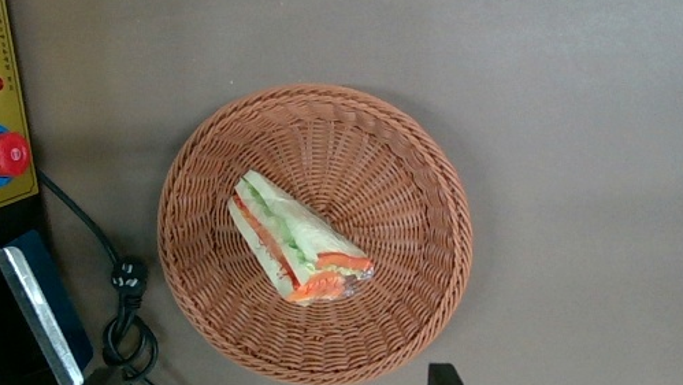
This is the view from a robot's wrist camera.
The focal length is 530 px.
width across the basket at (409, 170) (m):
0.293
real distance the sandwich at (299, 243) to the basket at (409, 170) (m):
0.132
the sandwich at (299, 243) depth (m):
0.438
